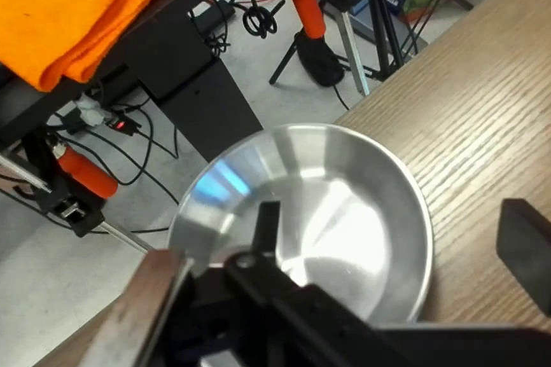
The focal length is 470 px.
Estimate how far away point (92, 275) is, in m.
1.191
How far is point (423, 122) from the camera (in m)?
0.279
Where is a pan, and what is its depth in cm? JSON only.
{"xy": [352, 248], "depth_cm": 25.3}
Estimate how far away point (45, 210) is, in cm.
32.2
